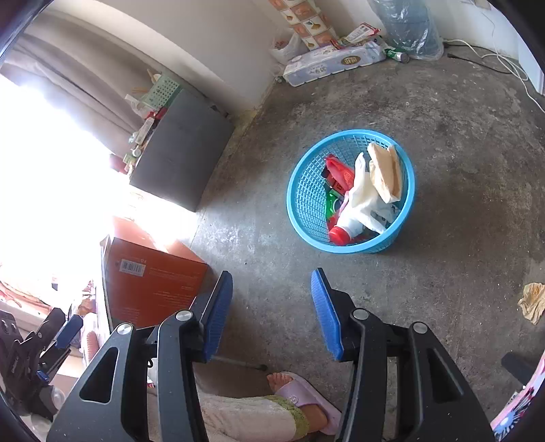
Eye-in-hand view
Find the depth of the surface at (310,391). Roughly is fine.
Answer: 42 centimeters
Is the surface at (430,108) located more distant from the camera compared to the surface at (274,95)? Answer yes or no.
Answer: no
Checking: how far is the surface at (406,224) from my camera right now? Roughly is fine.
Answer: 44 centimeters
